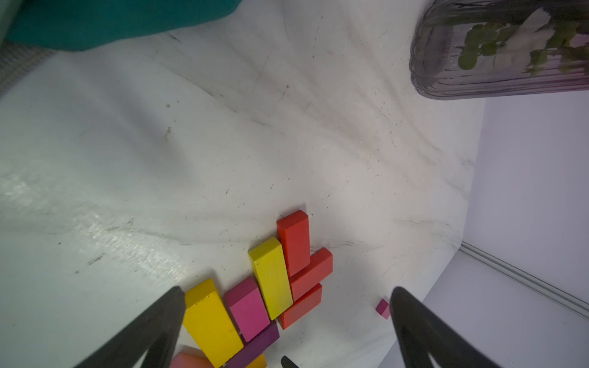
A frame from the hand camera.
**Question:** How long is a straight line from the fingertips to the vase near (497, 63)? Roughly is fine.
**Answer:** approx. 24 centimetres

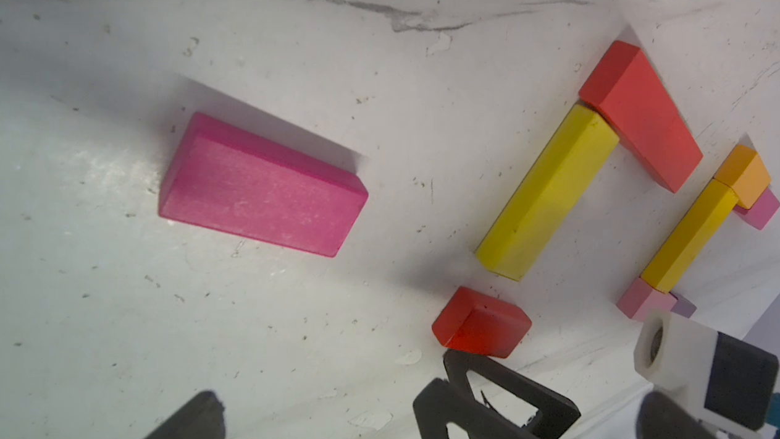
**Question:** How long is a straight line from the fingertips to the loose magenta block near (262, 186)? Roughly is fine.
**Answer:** approx. 8 centimetres

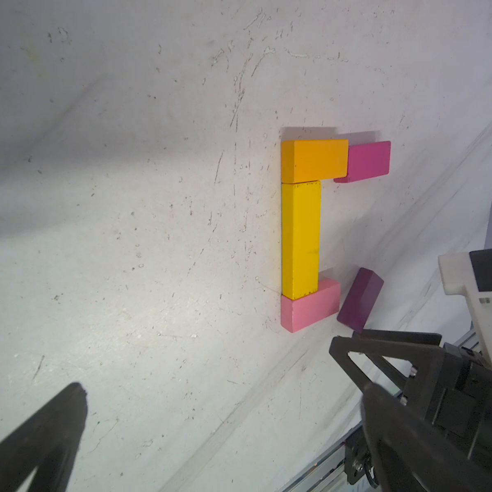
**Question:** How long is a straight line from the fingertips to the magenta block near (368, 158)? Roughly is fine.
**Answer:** approx. 23 centimetres

